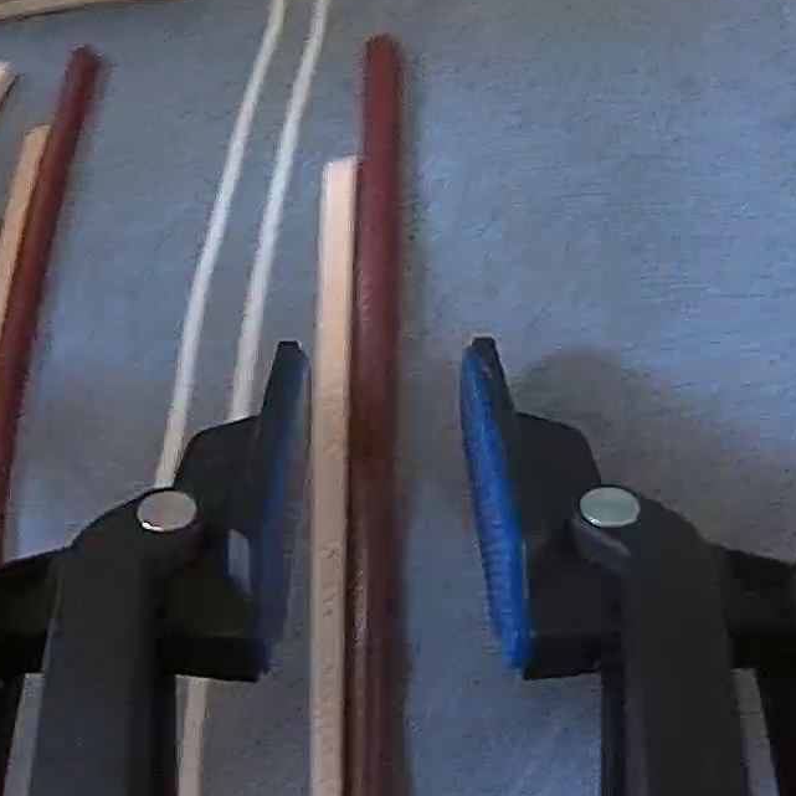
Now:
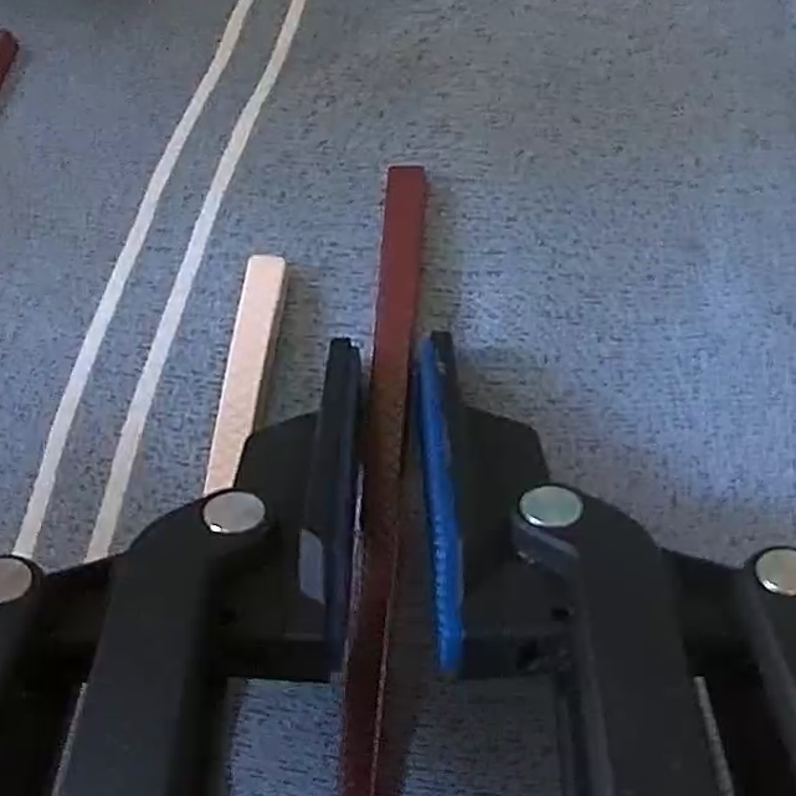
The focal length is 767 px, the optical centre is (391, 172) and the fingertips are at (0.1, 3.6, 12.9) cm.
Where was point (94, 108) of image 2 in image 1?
[174, 92]
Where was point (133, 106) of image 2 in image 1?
[206, 82]
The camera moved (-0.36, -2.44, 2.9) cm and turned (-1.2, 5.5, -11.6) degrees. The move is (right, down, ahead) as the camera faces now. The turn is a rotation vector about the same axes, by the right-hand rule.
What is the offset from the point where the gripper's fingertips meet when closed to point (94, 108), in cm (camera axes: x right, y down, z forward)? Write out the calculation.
Same point in image 1: (174, 92)
Lens distortion: large, but it has little effect on this depth
With the camera's turn undone = (174, 92) rotated by (1.2, -5.5, 11.6) degrees = (115, 22)
Disparity in y = 22 - 108 = -86 px
Pixels from centre = 22 - 172 = -150 px
Depth = (focal length * move down - pixels from centre * move ahead) / disparity = (767 * (-2.44) - (-150) * 2.9) / (-86) = (-1871.48 - (-435)) / (-86) = -1436.48 / (-86) = 16.7 cm
Right of the camera ≈ -6.8 cm
Down from the camera ≈ -1.5 cm
From the fingertips = (right, down, depth) - fingertips = (-6.8, -1.5, 16.7) - (0.1, 3.6, 12.9) = (-6.9, -5.1, 3.8) cm
Between the fingers? no
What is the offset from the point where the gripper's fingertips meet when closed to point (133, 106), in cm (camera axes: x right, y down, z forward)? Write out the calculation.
Same point in image 1: (206, 82)
Lens distortion: small
With the camera's turn undone = (206, 82) rotated by (1.2, -5.5, 11.6) degrees = (150, 19)
Disparity in y = 19 - 106 = -87 px
Pixels from centre = 19 - 172 = -153 px
Depth = (focal length * move down - pixels from centre * move ahead) / disparity = (767 * (-2.44) - (-153) * 2.9) / (-87) = (-1871.48 - (-443.7)) / (-87) = -1427.78 / (-87) = 16.4 cm
Right of the camera ≈ -5.8 cm
Down from the camera ≈ -1.5 cm
From the fingertips = (right, down, depth) - fingertips = (-5.8, -1.5, 16.4) - (0.1, 3.6, 12.9) = (-5.9, -5.1, 3.5) cm
Between the fingers? no
